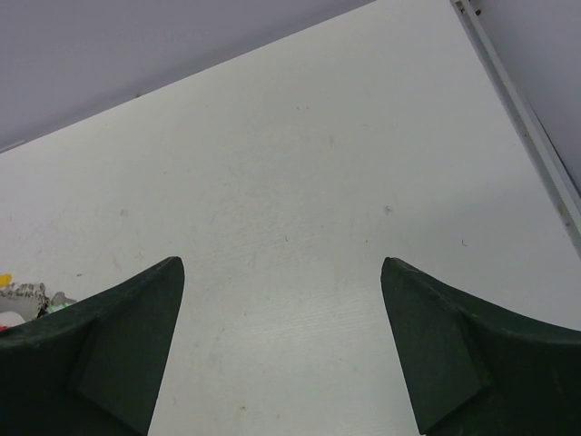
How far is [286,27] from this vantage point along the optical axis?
0.653 meters

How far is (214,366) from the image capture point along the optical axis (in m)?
0.477

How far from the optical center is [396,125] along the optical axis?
0.513 metres

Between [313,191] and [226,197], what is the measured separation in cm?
14.2

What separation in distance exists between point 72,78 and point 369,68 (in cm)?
56.1

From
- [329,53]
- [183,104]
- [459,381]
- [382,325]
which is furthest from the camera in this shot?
[183,104]

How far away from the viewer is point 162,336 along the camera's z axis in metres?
0.121

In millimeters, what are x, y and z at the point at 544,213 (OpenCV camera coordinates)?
(297, -3, 410)

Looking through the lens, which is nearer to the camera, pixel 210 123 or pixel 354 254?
pixel 354 254

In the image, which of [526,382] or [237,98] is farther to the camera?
[237,98]

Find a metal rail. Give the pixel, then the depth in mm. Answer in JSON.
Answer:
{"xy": [522, 109], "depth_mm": 468}

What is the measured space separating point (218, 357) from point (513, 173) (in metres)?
0.447

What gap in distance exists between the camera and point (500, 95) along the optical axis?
0.479 m

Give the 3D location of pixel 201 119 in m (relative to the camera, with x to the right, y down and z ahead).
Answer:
(-0.156, -0.176, 0.644)

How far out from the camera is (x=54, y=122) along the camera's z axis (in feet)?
2.549

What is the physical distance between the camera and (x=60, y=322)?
0.078 metres

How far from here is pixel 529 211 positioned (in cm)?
41.7

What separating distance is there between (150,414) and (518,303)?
40.6cm
